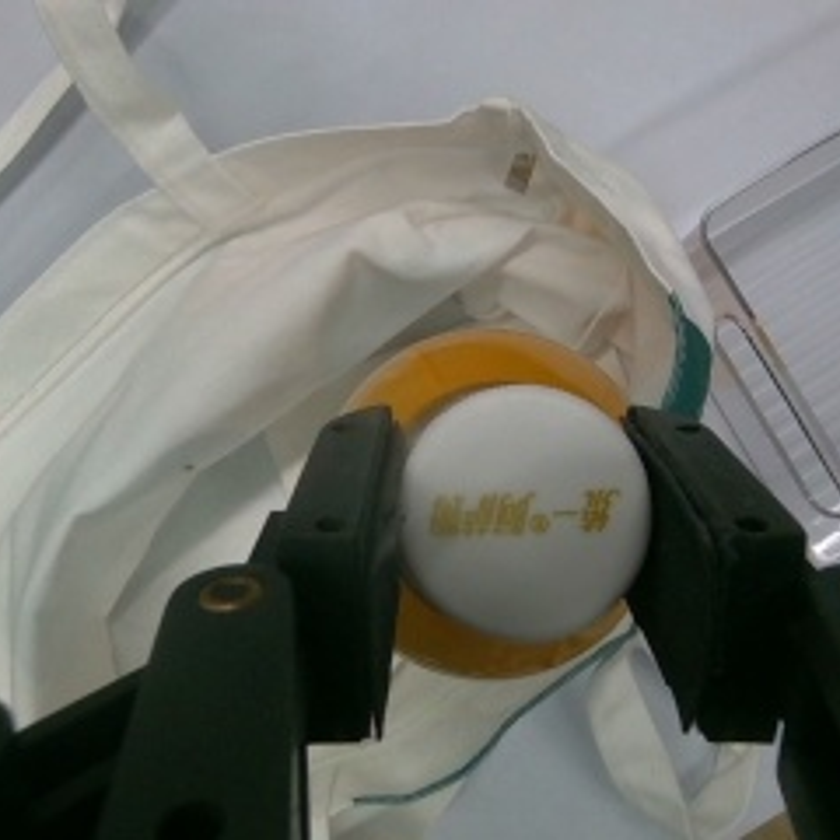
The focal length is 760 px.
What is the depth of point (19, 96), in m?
0.332
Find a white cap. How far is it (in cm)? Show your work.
Position in the image: (526, 481)
Opposite edges: (526, 386), (526, 638)
Size in pixels = 638 − 386 = 252 px
True size ≈ 3.1 cm
Depth = focal length × true size / size in pixels = 760 × 3.1 / 252 = 9.3 cm
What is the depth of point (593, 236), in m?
0.272
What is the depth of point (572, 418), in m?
0.092
